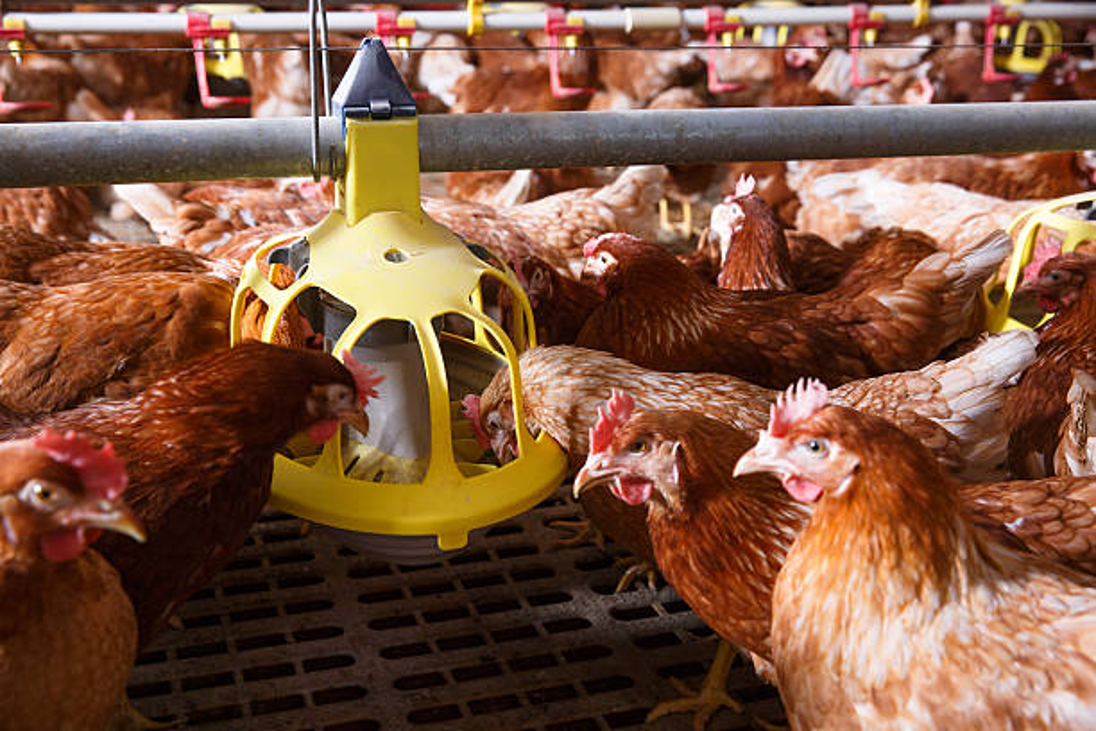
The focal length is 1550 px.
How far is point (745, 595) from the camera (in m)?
1.12
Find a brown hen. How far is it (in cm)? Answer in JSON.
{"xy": [745, 407], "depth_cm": 127.3}
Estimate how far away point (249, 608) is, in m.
1.31
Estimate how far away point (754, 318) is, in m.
1.51
